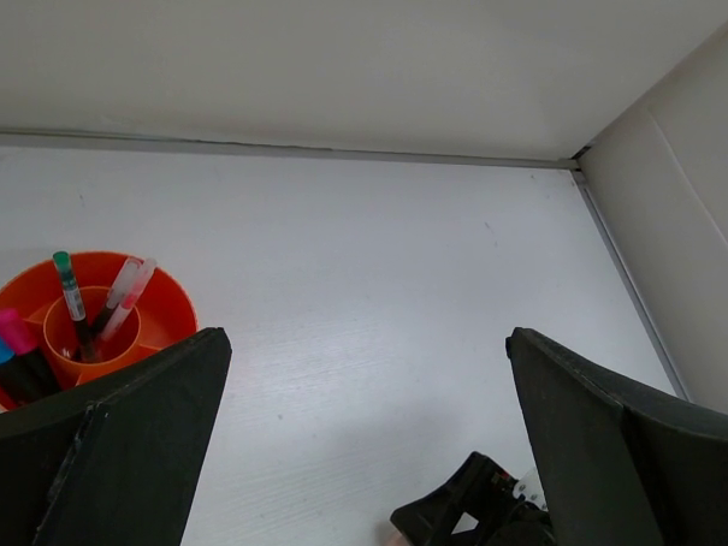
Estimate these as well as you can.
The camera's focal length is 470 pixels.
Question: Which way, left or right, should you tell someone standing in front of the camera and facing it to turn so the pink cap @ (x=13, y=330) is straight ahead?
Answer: right

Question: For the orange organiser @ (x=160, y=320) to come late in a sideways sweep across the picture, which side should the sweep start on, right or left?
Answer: right

